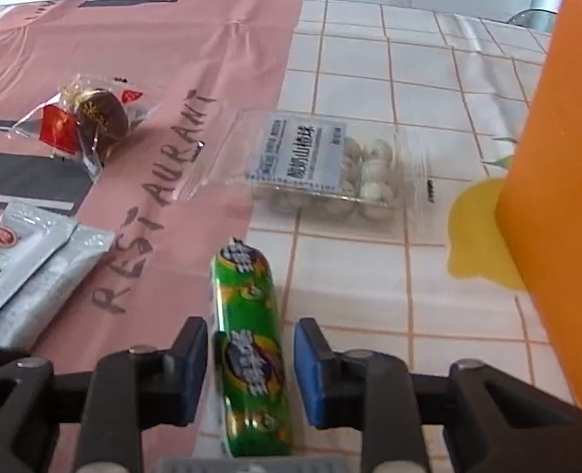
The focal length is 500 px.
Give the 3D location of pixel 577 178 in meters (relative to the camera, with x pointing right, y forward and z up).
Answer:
(0.105, 0.164, 0.020)

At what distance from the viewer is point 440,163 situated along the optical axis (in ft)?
0.846

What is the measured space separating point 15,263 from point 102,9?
0.310 metres

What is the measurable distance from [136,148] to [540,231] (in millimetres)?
201

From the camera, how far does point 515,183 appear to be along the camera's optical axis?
0.209 meters

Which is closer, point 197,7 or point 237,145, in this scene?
point 237,145

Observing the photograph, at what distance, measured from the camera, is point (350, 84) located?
30.9cm

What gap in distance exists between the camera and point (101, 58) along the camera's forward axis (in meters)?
0.331

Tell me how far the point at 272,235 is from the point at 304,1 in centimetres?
28.6

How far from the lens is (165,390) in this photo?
0.308 feet

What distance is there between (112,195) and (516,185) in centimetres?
18.6

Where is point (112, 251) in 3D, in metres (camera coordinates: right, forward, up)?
(-0.076, 0.207, -0.007)

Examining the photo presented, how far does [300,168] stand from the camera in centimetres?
22.6

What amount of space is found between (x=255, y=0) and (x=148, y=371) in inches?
15.50

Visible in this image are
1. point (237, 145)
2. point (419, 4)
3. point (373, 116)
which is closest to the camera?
point (237, 145)

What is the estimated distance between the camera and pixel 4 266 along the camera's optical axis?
0.187 m

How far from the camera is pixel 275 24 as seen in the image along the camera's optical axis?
0.373 meters

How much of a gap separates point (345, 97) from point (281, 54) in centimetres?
6.7

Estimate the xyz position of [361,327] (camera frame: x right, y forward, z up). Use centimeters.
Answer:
(2.7, 18.7, -3.4)

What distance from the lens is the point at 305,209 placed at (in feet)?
0.750

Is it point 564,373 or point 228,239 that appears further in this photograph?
point 228,239

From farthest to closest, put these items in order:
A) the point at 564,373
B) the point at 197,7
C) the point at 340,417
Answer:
the point at 197,7 → the point at 564,373 → the point at 340,417

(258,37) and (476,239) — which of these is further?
(258,37)
